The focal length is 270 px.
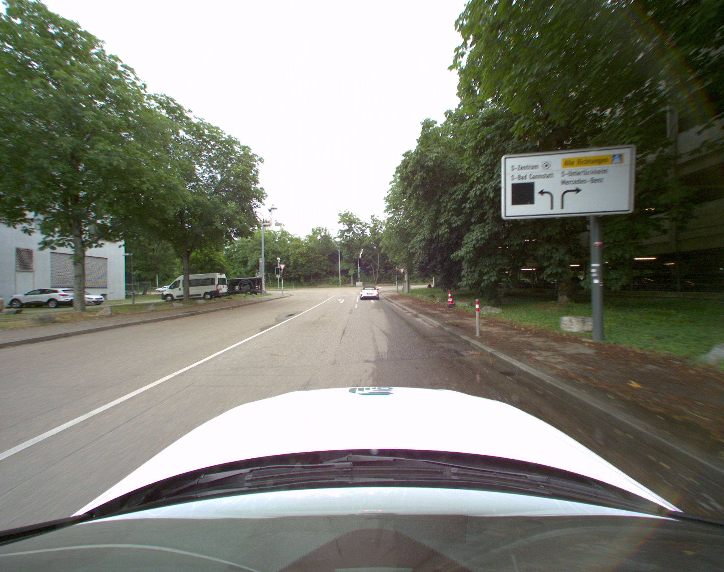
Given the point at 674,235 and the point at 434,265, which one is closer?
the point at 674,235

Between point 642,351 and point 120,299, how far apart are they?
45.0 m

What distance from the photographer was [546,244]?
9933mm

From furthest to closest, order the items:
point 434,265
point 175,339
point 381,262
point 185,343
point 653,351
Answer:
point 381,262, point 434,265, point 175,339, point 185,343, point 653,351

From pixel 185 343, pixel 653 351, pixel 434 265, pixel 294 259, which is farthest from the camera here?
pixel 294 259

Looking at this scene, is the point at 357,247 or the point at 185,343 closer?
the point at 185,343

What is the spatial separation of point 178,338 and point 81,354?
2.15 metres

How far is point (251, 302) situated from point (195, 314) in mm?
8538

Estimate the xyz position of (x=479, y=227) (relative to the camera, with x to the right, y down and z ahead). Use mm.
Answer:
(4508, -2266, 10896)

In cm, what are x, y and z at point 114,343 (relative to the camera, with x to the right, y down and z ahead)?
(-685, 159, 736)

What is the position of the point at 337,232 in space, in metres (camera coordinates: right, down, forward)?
(-6.89, -12.03, 63.19)

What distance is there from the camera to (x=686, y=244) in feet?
33.8

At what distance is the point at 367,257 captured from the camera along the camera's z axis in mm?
60815

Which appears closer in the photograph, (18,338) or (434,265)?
(18,338)

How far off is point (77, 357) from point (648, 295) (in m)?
19.1

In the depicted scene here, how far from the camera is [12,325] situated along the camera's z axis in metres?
9.81

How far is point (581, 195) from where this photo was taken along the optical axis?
216 inches

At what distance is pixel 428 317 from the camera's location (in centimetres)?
1134

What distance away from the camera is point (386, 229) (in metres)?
24.9

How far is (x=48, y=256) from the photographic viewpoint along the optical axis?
2543 cm

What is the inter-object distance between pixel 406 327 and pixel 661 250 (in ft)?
36.9

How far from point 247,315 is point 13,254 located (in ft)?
82.7

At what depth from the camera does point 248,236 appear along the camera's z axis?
2403 centimetres
